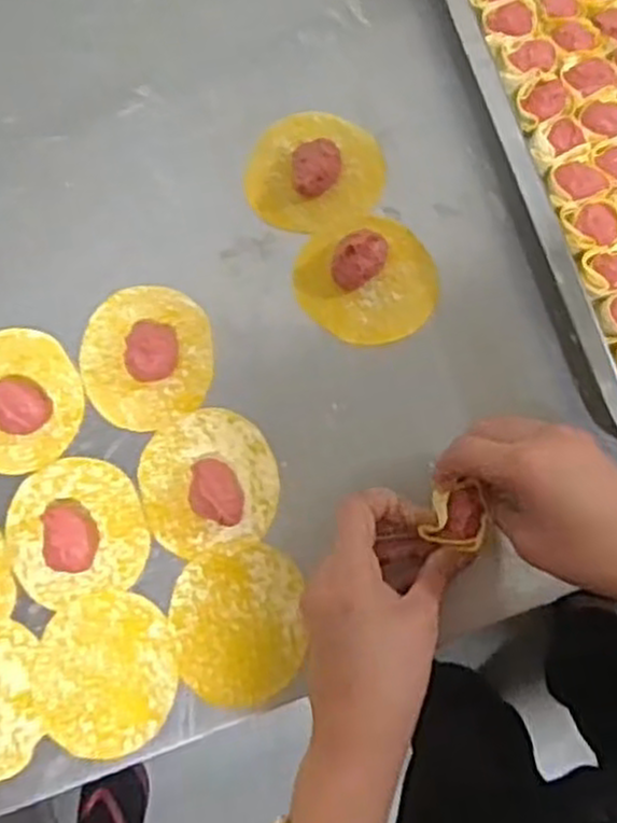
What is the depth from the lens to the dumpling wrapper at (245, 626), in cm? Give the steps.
Opposite edges: (236, 542), (236, 711)
Real size parallel to the image plane ≈ 9.6 cm
Size in pixels = 711 − 542 = 169 px
Focal length ≈ 830 px
Distance = focal length × real size ÷ size in pixels = 830 × 9.6 ÷ 169 = 47.1 cm
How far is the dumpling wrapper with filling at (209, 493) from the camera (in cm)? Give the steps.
Opposite edges: (204, 407), (204, 551)
Real size parallel to the image plane ≈ 8.3 cm
Size in pixels = 551 − 407 = 144 px
Distance = focal length × real size ÷ size in pixels = 830 × 8.3 ÷ 144 = 47.8 cm
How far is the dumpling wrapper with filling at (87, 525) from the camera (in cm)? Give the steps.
Opposite edges: (64, 458), (64, 606)
Real size parallel to the image plane ≈ 8.5 cm
Size in pixels = 606 − 458 = 148 px
Distance = focal length × real size ÷ size in pixels = 830 × 8.5 ÷ 148 = 47.7 cm
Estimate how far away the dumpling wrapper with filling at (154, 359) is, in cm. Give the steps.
Opposite edges: (146, 286), (146, 434)
Real size parallel to the image plane ≈ 8.9 cm
Size in pixels = 434 − 286 = 148 px
Distance = focal length × real size ÷ size in pixels = 830 × 8.9 ÷ 148 = 49.9 cm
